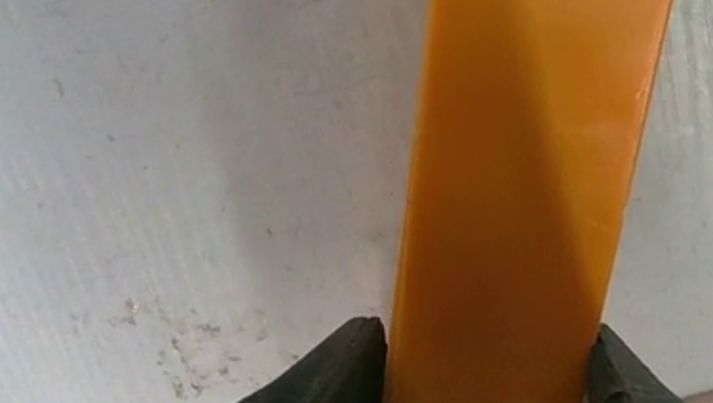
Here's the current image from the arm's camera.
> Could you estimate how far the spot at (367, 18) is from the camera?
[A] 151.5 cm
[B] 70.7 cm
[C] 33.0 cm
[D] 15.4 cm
D
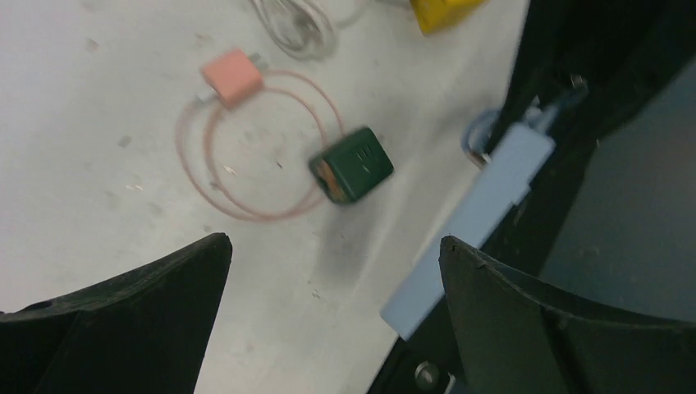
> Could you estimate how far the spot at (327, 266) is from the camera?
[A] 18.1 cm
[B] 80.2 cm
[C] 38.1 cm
C
